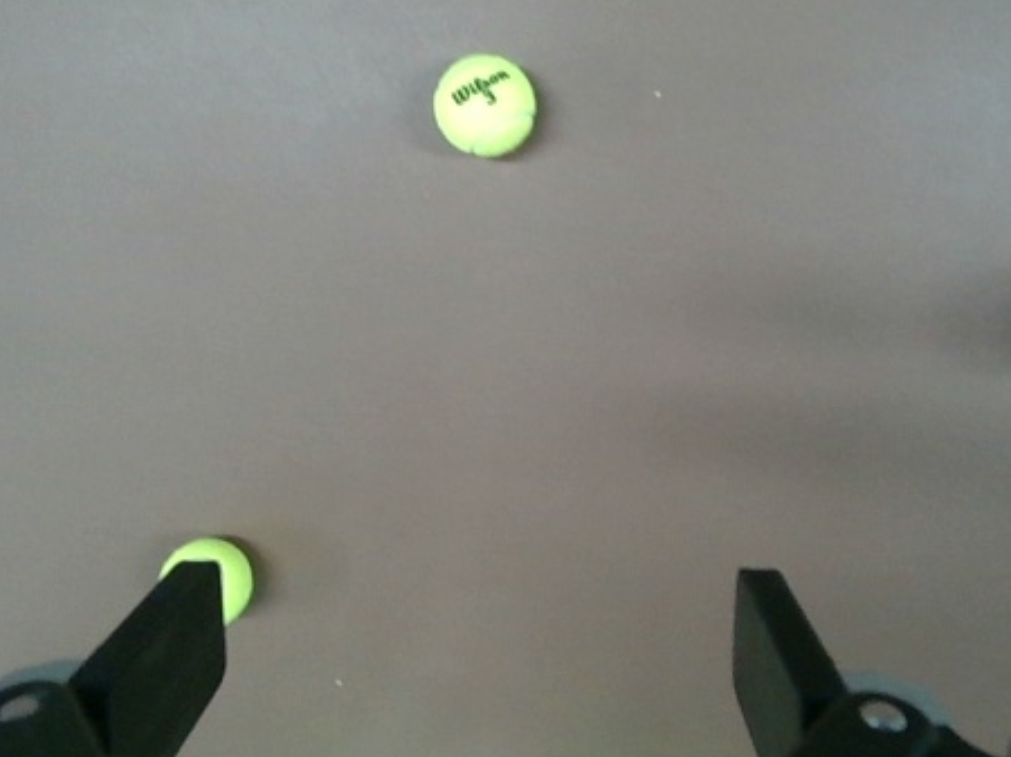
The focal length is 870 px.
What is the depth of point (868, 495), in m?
0.666
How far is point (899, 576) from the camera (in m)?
0.675
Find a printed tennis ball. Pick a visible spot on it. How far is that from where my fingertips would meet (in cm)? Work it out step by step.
Where the fingertips would meet: at (480, 617), depth ≈ 16.4 cm
Printed tennis ball: at (486, 108), depth ≈ 58.0 cm
Ahead = object depth - fingertip depth = 58.0 - 16.4 = 41.6 cm
Right of the fingertips ≈ -2.2 cm
Down from the fingertips ≈ -18.2 cm
Straight-line distance = √(ahead² + right² + down²) = √(41.6² + (-2.2)² + (-18.2)²) = 45.5 cm
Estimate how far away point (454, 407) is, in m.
0.672
